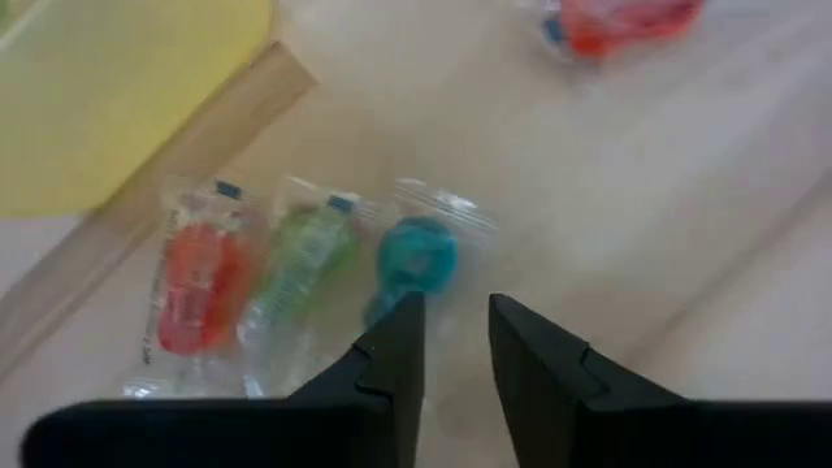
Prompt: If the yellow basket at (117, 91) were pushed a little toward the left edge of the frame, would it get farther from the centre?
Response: yes

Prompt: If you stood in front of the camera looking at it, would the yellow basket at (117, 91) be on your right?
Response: yes

